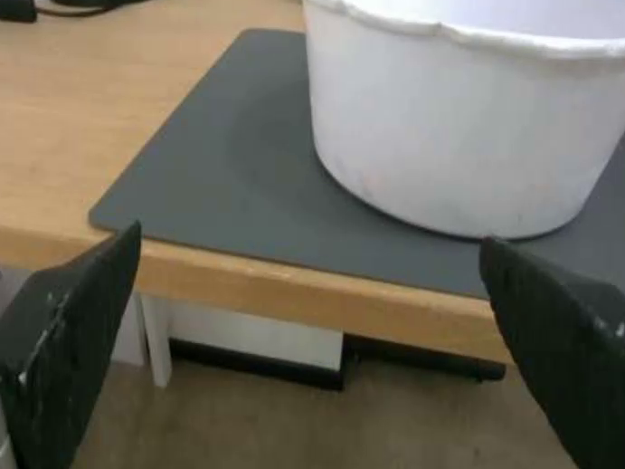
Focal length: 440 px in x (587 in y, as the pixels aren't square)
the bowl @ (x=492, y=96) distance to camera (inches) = 9
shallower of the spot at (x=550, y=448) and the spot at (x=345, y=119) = spot at (x=345, y=119)
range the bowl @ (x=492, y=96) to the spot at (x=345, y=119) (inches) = 3
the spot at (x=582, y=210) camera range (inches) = 12
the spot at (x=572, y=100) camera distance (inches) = 9
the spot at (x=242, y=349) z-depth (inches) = 47
